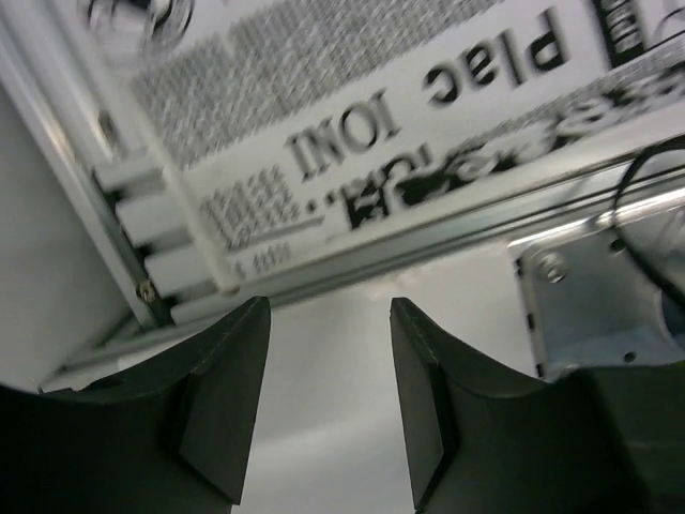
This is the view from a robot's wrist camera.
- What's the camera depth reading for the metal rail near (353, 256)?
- 19.1 centimeters
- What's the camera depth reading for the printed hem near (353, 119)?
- 17.1 centimeters
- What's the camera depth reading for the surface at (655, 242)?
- 17.6 centimeters
